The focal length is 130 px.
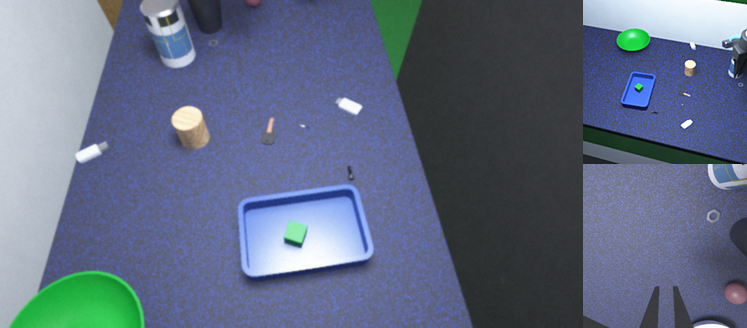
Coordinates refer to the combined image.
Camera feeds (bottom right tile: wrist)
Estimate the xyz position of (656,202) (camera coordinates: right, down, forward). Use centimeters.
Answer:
(-1.4, -7.1, 21.9)

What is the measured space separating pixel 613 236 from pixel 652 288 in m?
0.13

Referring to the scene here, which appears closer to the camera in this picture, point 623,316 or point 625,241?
point 625,241

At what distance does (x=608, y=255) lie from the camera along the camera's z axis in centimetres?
25.5

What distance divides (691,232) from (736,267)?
0.374 feet

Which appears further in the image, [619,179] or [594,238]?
[594,238]

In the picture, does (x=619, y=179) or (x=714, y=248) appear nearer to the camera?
(x=619, y=179)

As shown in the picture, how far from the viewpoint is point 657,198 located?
21.6 cm

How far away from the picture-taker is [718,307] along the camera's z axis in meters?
0.30

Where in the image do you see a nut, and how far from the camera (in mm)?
[715,217], 220 mm

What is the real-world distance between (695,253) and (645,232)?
0.10 meters

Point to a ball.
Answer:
(736, 292)

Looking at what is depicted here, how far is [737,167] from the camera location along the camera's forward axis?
122 mm

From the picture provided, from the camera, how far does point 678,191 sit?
8.36 inches

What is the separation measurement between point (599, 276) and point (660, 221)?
0.566 ft

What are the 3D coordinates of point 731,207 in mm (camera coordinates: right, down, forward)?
(107, -63, 220)

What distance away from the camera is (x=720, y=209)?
0.22 meters

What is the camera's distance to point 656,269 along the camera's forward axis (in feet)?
0.87

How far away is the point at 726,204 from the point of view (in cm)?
21.9
